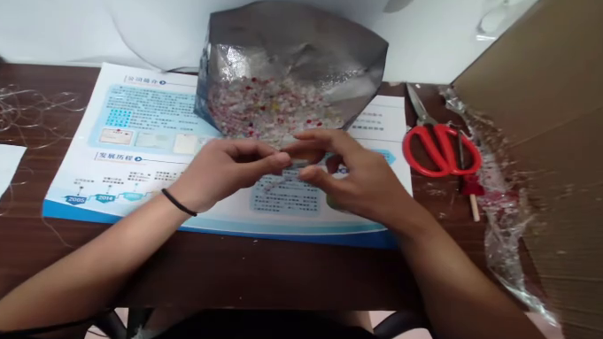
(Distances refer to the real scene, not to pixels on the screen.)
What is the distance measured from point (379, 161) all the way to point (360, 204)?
51mm

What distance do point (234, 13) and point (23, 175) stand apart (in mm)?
344

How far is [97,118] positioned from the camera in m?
0.32

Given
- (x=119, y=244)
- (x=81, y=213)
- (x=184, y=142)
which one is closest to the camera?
(x=119, y=244)

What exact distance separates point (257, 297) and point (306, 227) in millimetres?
176

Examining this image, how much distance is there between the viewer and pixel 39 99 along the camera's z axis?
320mm

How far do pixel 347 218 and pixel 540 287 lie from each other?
0.23 m

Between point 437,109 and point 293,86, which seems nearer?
point 293,86

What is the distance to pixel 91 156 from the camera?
299 millimetres

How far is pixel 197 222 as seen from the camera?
0.29 meters

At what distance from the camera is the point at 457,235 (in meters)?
0.37

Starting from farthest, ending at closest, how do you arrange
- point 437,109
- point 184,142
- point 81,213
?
point 437,109 → point 184,142 → point 81,213

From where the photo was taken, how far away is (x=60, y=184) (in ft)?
0.89

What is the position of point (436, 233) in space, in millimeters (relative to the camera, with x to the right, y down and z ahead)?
(111, 74, 263)

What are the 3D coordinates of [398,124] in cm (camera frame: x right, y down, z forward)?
(12.5, -7.8, 43.2)

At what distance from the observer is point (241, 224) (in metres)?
0.30

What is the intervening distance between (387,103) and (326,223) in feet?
0.82

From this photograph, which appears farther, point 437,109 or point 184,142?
point 437,109

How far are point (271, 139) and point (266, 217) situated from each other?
0.14 metres

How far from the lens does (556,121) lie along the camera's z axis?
0.36 meters

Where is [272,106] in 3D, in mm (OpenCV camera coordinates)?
(-41, -109, 387)

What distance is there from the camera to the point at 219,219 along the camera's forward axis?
0.30 meters
